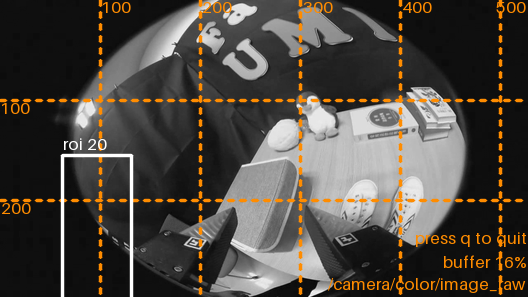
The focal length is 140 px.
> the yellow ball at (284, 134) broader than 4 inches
Yes
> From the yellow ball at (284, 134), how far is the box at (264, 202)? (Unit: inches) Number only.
16.1
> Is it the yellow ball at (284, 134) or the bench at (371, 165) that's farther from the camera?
yellow ball
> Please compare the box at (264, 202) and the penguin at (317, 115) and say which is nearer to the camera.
box
